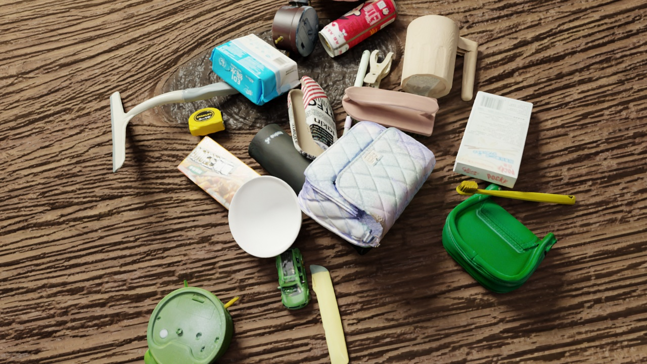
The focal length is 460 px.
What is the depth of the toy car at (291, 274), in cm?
68.2
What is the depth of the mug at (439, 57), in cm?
74.4
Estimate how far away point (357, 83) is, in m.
0.765
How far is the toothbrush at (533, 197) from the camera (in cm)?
63.5
